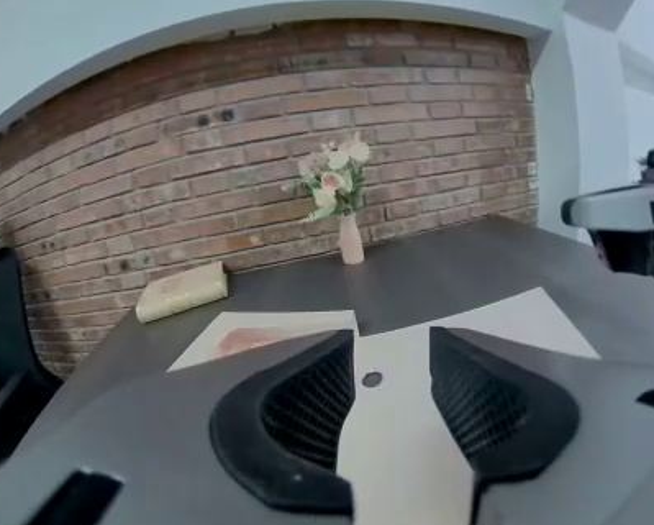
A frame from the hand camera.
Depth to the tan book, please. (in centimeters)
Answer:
Roughly 61.7 centimetres
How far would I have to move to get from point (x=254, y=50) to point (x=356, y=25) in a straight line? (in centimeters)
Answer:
Roughly 30.4 centimetres
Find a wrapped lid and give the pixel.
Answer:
I can't find the wrapped lid in this picture.
